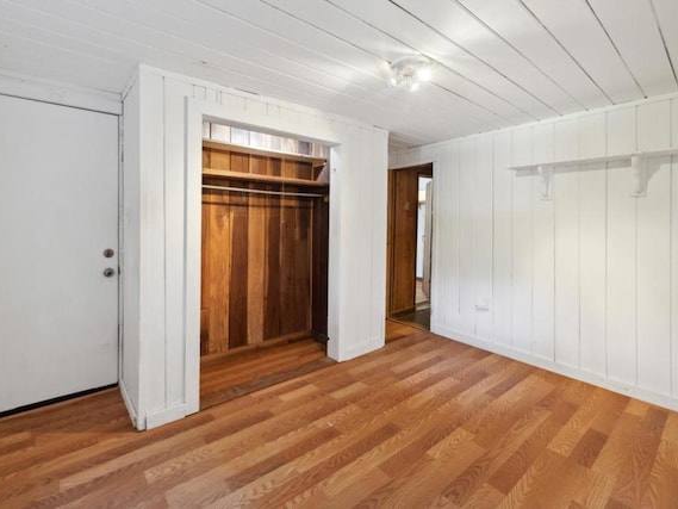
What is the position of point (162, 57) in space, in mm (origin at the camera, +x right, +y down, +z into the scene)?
(-977, -1090, 1887)

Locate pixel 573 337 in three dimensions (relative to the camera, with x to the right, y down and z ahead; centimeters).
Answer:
(193, 68, 282)

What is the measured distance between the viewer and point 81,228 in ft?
7.72

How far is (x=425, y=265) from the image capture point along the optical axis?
20.3ft

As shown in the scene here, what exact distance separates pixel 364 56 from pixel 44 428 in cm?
283

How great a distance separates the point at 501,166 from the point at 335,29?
7.40 ft

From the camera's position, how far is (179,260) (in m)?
2.15

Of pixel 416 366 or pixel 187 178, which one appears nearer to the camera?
pixel 187 178

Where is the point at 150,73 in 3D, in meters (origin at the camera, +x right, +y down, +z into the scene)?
(-1.10, -1.06, 1.99)

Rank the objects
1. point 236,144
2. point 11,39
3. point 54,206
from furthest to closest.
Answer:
point 236,144, point 54,206, point 11,39

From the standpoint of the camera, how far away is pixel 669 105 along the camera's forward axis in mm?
2326

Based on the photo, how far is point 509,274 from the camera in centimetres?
321

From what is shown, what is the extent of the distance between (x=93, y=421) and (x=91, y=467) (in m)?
0.49

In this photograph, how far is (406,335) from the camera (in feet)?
12.5

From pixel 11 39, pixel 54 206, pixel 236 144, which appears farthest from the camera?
pixel 236 144

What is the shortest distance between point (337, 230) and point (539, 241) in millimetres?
1760

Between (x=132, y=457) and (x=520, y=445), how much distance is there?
82.6 inches

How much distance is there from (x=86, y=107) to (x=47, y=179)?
0.55m

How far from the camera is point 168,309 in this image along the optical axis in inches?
83.5

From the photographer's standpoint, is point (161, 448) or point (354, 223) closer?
point (161, 448)

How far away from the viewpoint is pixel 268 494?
155cm

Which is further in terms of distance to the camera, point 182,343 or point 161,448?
point 182,343

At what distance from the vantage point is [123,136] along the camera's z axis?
2.42 m
